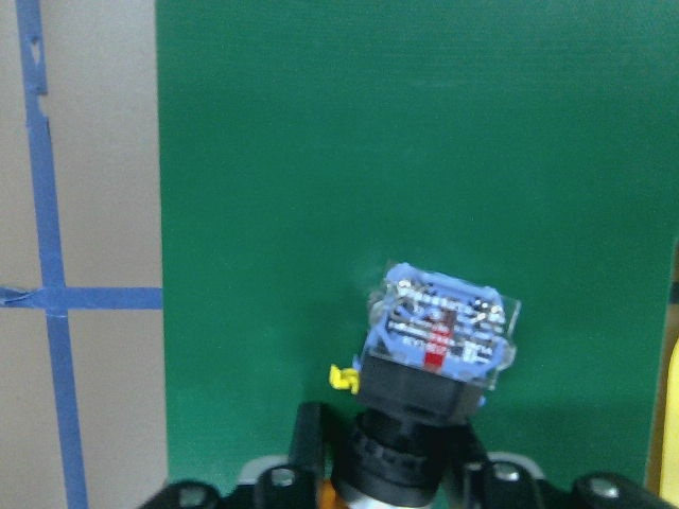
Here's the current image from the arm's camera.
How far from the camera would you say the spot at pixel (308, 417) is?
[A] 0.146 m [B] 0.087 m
A
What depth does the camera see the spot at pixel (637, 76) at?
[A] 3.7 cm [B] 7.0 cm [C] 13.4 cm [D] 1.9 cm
C
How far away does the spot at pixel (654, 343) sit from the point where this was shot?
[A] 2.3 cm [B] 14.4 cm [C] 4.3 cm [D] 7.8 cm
B
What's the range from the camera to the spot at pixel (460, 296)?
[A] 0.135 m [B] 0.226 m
A
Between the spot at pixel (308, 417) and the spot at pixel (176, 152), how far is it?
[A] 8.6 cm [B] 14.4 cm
A
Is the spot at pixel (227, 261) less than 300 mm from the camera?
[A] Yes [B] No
A
